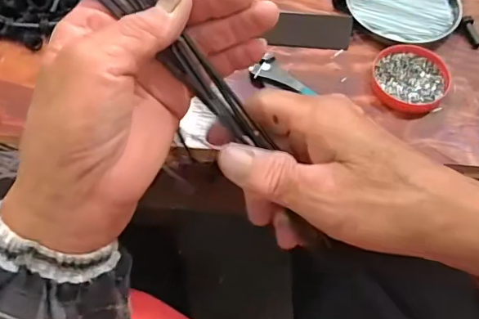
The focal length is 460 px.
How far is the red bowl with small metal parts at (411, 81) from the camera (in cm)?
50.1
